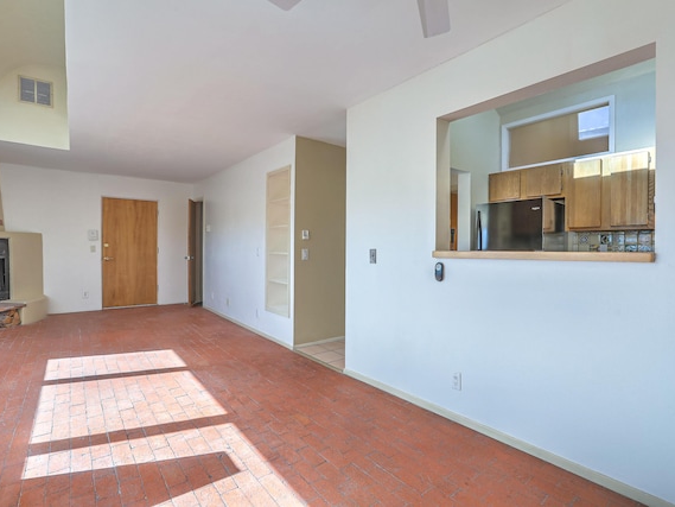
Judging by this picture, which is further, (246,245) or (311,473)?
(246,245)

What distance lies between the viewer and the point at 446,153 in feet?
8.67

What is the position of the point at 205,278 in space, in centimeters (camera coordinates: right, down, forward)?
(-255, 48, 686)

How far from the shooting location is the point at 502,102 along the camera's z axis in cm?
232

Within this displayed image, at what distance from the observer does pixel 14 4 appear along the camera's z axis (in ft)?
11.1

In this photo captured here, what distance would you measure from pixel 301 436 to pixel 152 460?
2.83ft

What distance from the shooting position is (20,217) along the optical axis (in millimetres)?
5903

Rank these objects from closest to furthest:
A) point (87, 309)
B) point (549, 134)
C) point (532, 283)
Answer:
1. point (532, 283)
2. point (549, 134)
3. point (87, 309)

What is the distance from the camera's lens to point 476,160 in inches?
178

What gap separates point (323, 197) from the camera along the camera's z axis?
439cm

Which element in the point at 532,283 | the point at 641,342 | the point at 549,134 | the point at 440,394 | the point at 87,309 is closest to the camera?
the point at 641,342

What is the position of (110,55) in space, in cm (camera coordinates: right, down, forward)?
(-155, -135, 243)

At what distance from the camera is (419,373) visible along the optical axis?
270cm

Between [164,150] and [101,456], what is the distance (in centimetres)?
393

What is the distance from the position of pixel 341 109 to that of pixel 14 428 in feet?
11.4

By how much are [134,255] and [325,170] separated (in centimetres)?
468

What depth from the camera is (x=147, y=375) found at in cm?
333

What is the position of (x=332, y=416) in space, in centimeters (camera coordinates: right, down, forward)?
(-3, 117, 254)

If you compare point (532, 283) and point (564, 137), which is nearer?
point (532, 283)

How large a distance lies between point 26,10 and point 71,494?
4301 mm

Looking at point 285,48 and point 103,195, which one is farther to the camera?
point 103,195

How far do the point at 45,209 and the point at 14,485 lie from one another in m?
5.77

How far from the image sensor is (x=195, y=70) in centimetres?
262
